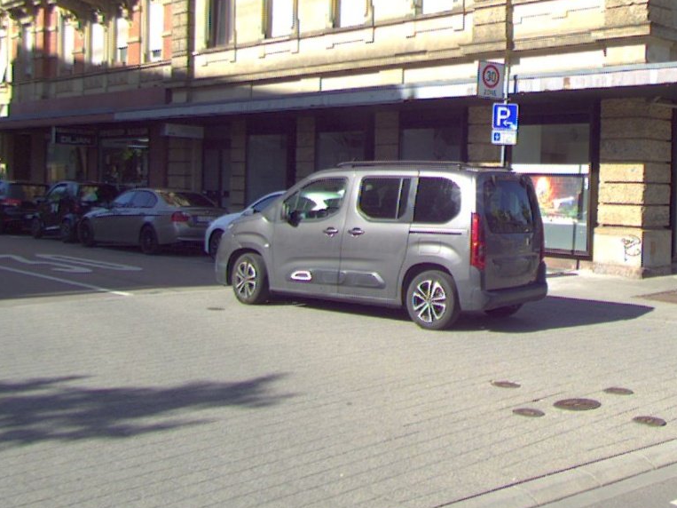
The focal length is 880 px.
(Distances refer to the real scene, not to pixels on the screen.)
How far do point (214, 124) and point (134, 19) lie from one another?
18.1 ft

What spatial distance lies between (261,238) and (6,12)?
92.1 ft

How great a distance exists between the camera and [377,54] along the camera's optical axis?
20051mm

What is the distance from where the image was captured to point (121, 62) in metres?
29.7

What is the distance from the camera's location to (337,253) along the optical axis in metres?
10.4

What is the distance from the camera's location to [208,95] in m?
25.8

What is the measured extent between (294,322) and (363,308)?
146cm

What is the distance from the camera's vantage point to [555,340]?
355 inches

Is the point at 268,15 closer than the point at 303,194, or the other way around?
the point at 303,194

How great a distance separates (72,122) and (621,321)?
2170 cm

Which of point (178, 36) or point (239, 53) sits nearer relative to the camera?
point (239, 53)

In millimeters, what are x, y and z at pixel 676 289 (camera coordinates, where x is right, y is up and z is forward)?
(5321, -561, 13425)

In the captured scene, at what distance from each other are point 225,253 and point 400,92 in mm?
6836

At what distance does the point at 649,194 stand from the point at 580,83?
100 inches

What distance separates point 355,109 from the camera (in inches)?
792

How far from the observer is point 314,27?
72.6 feet

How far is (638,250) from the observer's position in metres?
15.1

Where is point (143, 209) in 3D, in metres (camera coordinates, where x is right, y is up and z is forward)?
(-4.22, 0.96, 19.92)

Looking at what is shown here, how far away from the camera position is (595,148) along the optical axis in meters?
15.7

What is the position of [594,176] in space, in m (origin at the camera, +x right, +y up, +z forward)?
(4.71, 1.36, 15.69)

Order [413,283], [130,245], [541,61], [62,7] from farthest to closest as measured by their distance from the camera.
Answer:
[62,7], [130,245], [541,61], [413,283]

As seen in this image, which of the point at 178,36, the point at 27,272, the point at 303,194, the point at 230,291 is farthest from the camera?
the point at 178,36

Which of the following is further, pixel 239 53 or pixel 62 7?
pixel 62 7
